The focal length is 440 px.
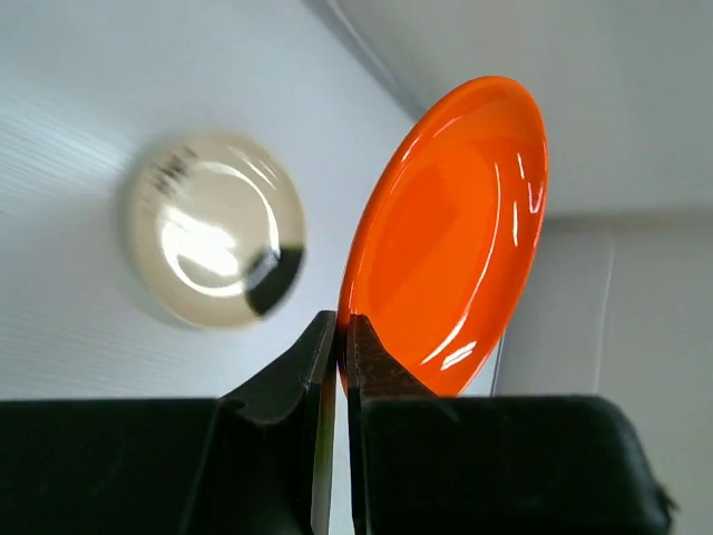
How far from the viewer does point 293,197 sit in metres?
0.390

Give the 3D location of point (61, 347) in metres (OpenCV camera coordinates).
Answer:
(-0.183, 0.045, 0.264)

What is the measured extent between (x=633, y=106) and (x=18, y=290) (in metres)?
0.581

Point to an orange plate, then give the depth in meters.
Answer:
(446, 234), 0.181 meters

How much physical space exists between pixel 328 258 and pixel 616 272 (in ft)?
1.778

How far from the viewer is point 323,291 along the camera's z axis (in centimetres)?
42.9

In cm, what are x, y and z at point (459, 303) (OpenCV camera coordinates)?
(4.7, 1.4, 20.4)

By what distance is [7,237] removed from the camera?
0.796ft

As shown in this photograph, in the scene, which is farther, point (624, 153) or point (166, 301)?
point (624, 153)

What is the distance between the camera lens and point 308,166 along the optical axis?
40.7cm

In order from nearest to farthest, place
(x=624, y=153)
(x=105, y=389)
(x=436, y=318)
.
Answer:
(x=436, y=318) < (x=105, y=389) < (x=624, y=153)

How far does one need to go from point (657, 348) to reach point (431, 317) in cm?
63.2

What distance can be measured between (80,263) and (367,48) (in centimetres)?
35.3

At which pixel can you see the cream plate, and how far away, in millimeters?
(212,230), 335 millimeters

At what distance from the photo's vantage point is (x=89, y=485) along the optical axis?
0.030 m

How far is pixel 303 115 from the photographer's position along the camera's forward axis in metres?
0.400

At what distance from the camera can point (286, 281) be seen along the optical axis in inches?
15.19

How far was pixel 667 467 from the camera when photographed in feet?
1.995

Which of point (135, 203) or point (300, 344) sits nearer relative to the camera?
point (300, 344)
